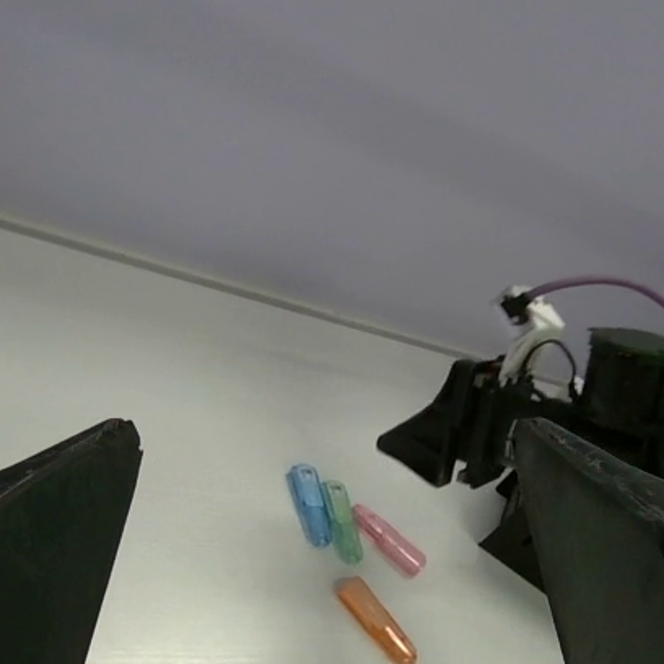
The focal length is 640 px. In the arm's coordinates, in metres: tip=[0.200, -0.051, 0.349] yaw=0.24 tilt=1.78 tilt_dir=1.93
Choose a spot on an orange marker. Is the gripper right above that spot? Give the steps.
Orange marker: at (353, 591)
Spot straight below the gripper: below the image
Gap right in the image ≈ 0.177 m
Gap up in the image ≈ 0.199 m
Image right, in the arm's axes = (cos(yaw), sin(yaw)) = (cos(0.24), sin(0.24)) = (0.971, 0.238)
Image up, in the arm's axes = (-sin(yaw), cos(yaw)) = (-0.238, 0.971)
Move = gap right × image right + gap up × image up = 0.177 × (0.971, 0.238) + 0.199 × (-0.238, 0.971) = (0.125, 0.235) m
New position = tip + move = (0.200, -0.051) + (0.125, 0.235) = (0.325, 0.184) m
Distance to move = √(0.125² + 0.235²) = 0.266 m
Lined up (within 0.02 m)? 0.266 ≥ 0.02, so no
